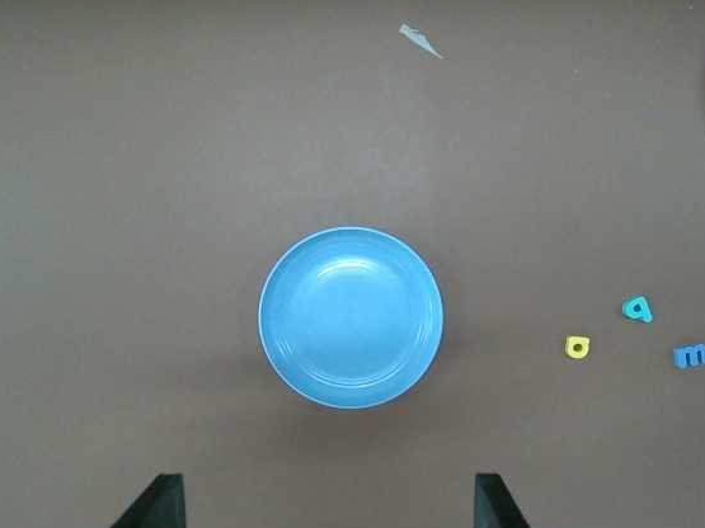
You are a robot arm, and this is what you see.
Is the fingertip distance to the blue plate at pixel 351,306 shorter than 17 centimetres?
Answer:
no
